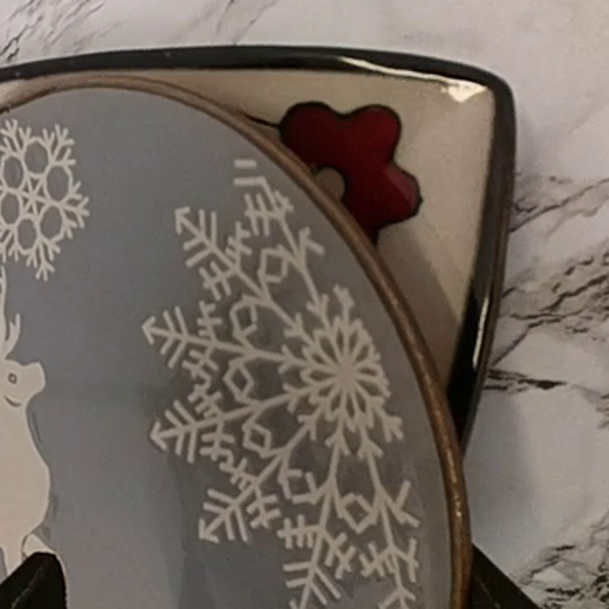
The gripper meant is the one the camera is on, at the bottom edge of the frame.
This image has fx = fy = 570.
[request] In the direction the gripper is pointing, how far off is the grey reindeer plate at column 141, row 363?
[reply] 4.3 cm
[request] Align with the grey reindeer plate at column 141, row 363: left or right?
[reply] left
